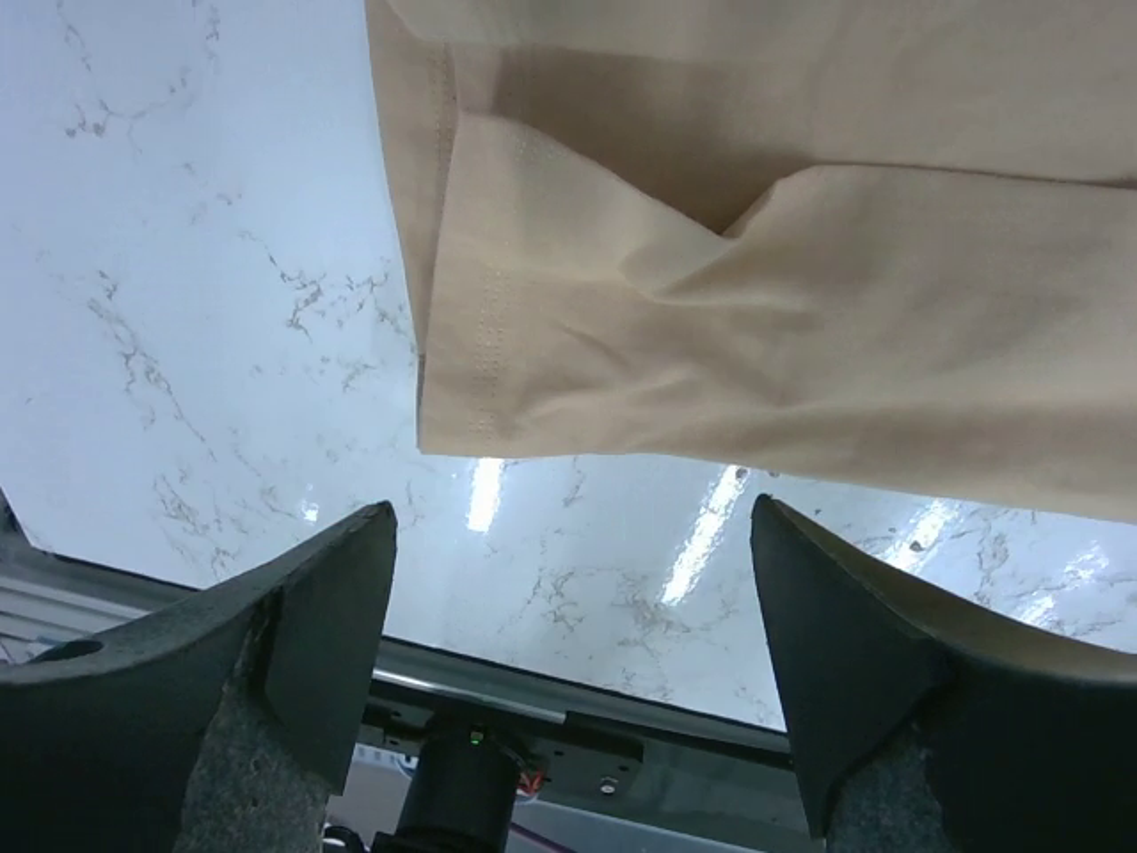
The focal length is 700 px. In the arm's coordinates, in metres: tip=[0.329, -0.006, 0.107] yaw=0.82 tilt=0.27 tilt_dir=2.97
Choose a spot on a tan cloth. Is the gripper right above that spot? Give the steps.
Tan cloth: at (787, 235)
Where the gripper would land: (616, 309)
Gap right in the image ≈ 0.048 m
Gap up in the image ≈ 0.029 m
Image right, in the arm's axes = (cos(yaw), sin(yaw)) = (cos(0.82), sin(0.82)) = (0.682, 0.731)
Image up, in the arm's axes = (-sin(yaw), cos(yaw)) = (-0.731, 0.682)
Move = gap right × image right + gap up × image up = 0.048 × (0.682, 0.731) + 0.029 × (-0.731, 0.682) = (0.012, 0.055) m
Target = tip + move = (0.329, -0.006) + (0.012, 0.055) = (0.341, 0.049) m
Length of the move = √(0.012² + 0.055²) = 0.056 m
Lined up (within 0.02 m)? 0.056 ≥ 0.02, so no
